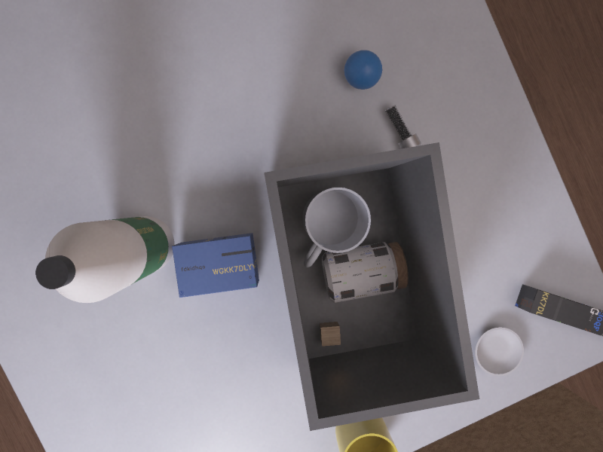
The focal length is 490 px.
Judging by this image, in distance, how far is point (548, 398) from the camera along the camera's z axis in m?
1.180

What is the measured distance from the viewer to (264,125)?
0.761 m

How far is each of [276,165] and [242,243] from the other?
0.466 ft

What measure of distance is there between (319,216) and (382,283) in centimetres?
14.5

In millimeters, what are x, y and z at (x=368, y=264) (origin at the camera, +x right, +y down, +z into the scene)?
(96, 55, 701)

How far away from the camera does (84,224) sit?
526 millimetres

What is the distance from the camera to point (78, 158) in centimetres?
75.4

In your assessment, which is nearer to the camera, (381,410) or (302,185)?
(381,410)

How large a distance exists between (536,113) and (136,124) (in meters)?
1.347

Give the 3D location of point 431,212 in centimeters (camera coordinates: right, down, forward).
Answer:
(15.6, -1.7, 58.7)

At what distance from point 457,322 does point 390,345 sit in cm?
22.9

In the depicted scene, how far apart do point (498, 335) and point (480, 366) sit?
0.058 meters

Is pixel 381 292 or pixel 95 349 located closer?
pixel 381 292

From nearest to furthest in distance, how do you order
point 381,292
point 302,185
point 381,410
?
point 381,410 → point 381,292 → point 302,185

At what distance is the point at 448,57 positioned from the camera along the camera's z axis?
76.7 centimetres

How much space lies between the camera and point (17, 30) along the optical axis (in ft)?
2.432

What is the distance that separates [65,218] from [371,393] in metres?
0.525

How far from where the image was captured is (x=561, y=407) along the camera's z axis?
112.4cm

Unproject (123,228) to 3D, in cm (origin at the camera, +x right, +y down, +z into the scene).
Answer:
(-20.8, 0.3, 57.5)

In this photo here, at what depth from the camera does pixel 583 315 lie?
2.445 ft

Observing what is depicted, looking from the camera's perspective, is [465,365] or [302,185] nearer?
[465,365]

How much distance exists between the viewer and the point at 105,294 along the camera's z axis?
1.730ft

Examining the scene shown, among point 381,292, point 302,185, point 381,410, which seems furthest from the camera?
point 302,185
